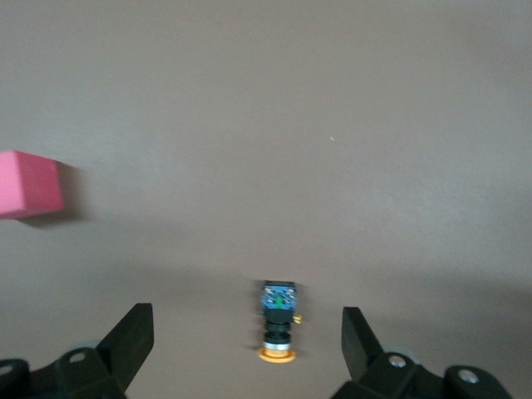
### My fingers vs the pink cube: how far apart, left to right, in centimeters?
Should be 22.9 cm left.

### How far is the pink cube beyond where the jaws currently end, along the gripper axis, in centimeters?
Around 16.1 cm forward.

